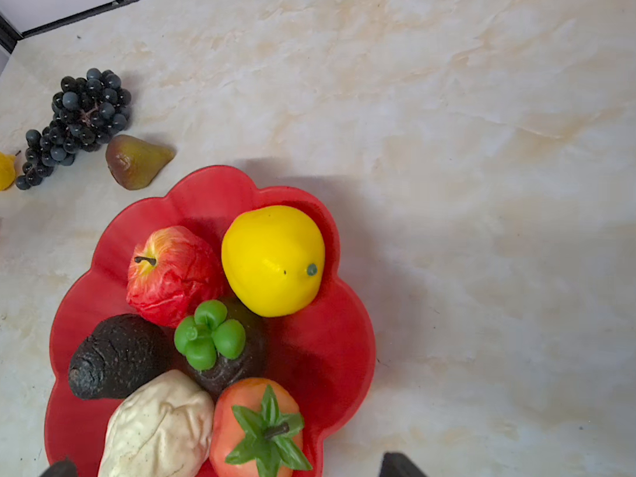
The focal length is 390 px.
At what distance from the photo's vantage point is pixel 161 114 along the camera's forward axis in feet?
1.423

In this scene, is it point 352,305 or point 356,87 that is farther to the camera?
point 356,87

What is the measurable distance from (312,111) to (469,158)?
0.451 feet

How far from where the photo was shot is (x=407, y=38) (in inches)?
14.88

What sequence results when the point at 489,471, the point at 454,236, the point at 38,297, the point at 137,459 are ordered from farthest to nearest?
1. the point at 38,297
2. the point at 454,236
3. the point at 489,471
4. the point at 137,459

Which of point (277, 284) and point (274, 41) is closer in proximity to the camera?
point (277, 284)

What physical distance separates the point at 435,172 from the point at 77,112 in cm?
38.5

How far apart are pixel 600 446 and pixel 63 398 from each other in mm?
336

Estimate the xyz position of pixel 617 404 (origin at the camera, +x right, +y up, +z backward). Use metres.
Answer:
(0.149, -0.081, -0.239)

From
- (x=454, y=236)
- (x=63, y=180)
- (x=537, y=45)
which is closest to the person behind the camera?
(x=454, y=236)

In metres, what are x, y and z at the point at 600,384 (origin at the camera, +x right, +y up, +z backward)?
(0.144, -0.073, -0.245)

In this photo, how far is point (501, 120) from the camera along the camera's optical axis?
32.3cm

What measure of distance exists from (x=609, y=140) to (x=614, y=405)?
15.3cm

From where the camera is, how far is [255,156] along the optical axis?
37.1 centimetres

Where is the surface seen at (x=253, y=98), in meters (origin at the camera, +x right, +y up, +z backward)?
(-0.069, 0.134, -0.403)

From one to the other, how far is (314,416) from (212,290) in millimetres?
111

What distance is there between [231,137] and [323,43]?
12.4cm

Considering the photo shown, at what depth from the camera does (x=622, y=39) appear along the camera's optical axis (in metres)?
0.326

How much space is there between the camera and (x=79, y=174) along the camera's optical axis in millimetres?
435

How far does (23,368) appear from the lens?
0.341 m

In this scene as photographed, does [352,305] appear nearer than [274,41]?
Yes

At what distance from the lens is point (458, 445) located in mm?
244

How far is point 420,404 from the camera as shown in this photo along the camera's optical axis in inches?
10.11
